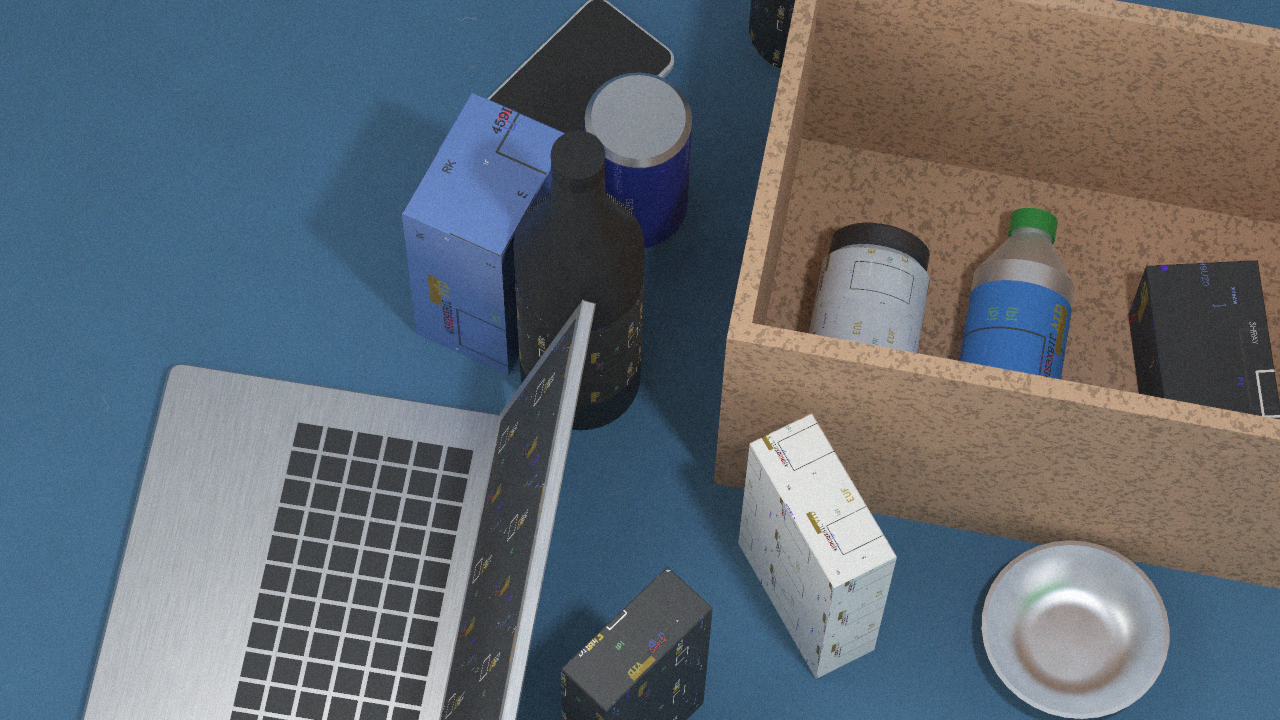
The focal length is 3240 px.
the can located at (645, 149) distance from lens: 6.5 feet.
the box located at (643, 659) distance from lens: 5.9 feet.
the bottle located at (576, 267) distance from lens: 6.0 feet.
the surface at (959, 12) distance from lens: 6.3 feet.
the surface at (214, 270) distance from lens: 6.8 feet.
